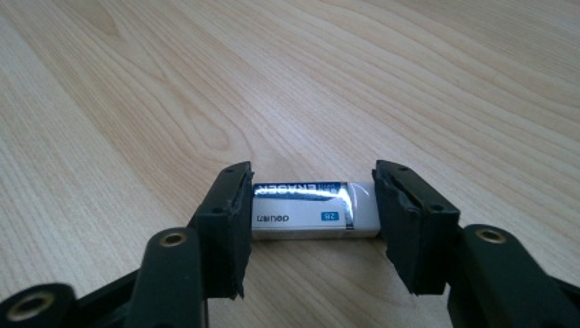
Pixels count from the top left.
(1) How far off is the white eraser at (308,211) from whoever took this picture?
Solution: 84 mm.
(2) How far off is point (497,55) from whoever took this picture?
Solution: 157 mm.
(3) How far off is point (461,116) from whoever took this picture?
Solution: 135 mm.
(4) How far off is point (415,144) from whoever took this picture?
Solution: 127 mm.
(5) How far off is point (571,186) from whoever took this picture?
Solution: 116 mm.
(6) How far off is point (163,163) from whoever took this picture?
Solution: 122 mm.
(7) I'm wondering how far the white eraser at (308,211) is from point (571,186).
Solution: 110 mm.
